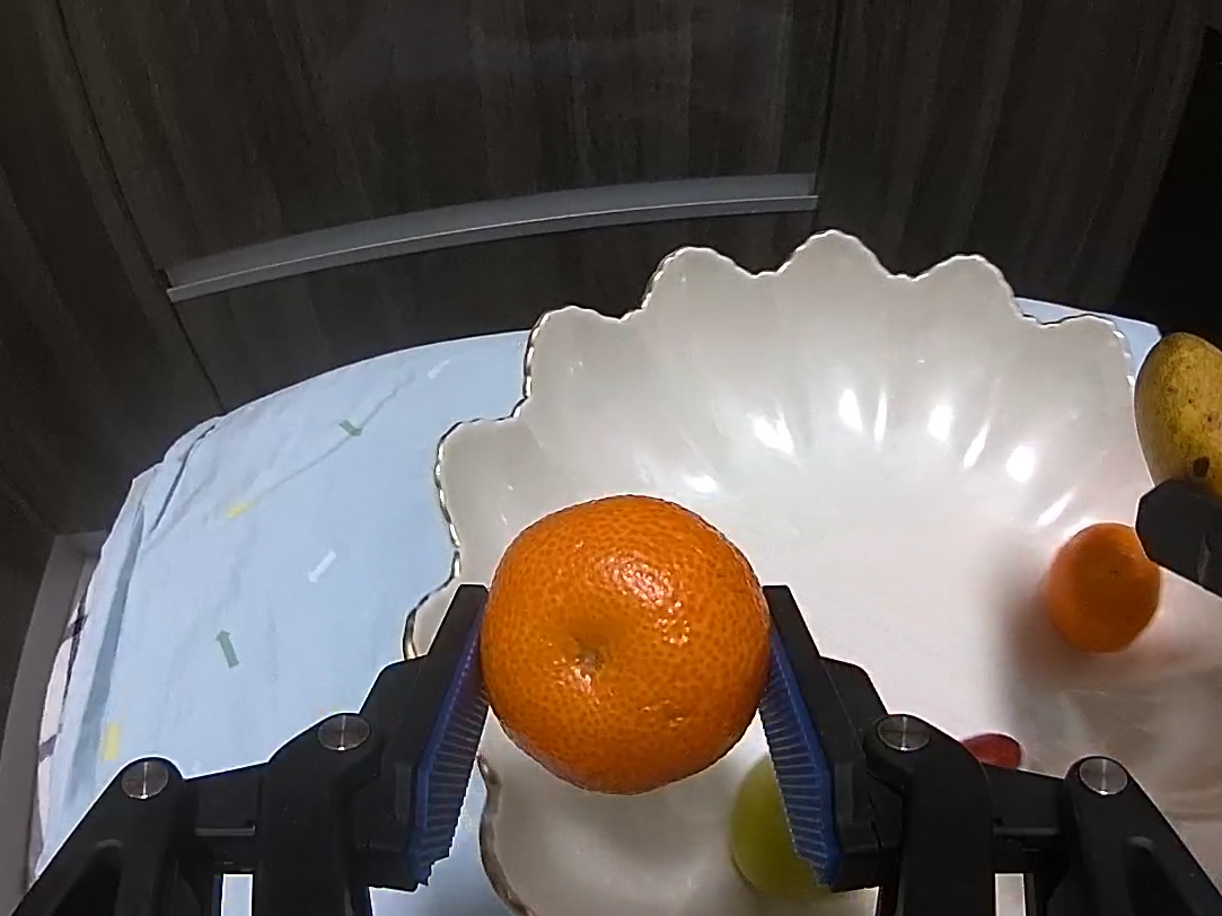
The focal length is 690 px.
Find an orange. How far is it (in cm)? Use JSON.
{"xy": [625, 644], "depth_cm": 9.0}
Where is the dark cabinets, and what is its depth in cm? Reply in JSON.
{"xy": [462, 33], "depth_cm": 41.8}
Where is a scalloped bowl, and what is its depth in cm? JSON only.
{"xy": [856, 428], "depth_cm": 27.1}
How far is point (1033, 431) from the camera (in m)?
0.248
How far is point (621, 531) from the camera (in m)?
0.100
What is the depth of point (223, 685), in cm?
20.6
